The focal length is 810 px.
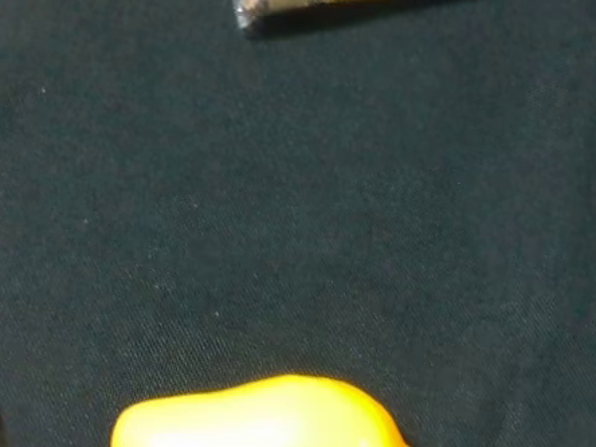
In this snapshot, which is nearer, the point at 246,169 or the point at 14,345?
the point at 14,345

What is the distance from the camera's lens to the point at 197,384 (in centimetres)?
37.5

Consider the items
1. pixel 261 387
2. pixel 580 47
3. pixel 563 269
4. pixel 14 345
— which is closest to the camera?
pixel 261 387

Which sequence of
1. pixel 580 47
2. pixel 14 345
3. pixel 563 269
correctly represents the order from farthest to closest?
pixel 580 47
pixel 563 269
pixel 14 345

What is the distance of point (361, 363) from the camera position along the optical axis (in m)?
0.384

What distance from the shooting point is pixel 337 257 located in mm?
399

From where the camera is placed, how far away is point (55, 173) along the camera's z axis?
1.311ft

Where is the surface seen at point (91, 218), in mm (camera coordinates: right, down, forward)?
(-100, -3, 394)

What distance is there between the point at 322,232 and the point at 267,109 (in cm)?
7.2

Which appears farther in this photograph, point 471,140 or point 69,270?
point 471,140

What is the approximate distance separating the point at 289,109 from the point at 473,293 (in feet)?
0.434

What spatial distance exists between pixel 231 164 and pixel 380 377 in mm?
129

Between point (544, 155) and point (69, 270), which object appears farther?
point (544, 155)

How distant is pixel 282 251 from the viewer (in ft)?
1.303

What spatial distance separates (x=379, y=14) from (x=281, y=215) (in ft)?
0.416

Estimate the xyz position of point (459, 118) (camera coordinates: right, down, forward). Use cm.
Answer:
(8.5, -5.5, 42.6)

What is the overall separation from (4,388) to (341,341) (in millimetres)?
156

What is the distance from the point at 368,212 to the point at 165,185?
0.336ft

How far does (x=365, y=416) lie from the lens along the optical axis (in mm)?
334

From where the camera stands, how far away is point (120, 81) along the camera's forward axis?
417 millimetres

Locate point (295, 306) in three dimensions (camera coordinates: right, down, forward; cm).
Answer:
(-0.1, 4.0, 38.9)

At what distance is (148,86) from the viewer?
0.417m

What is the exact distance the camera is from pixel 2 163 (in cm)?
39.9
